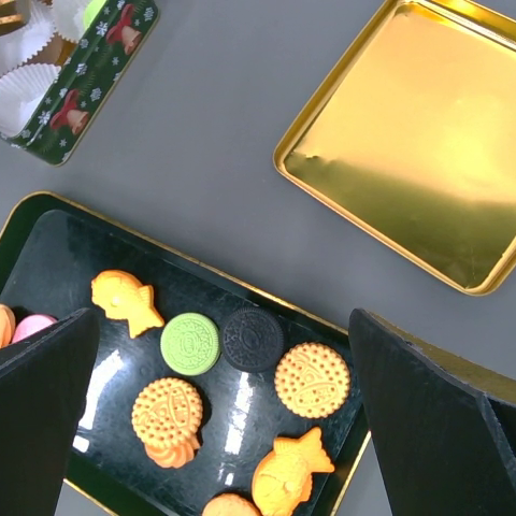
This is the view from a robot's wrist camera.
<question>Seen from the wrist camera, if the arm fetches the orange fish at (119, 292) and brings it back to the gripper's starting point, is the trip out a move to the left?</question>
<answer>Yes.</answer>
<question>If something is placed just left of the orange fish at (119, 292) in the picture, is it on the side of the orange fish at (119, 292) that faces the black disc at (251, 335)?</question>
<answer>No.</answer>
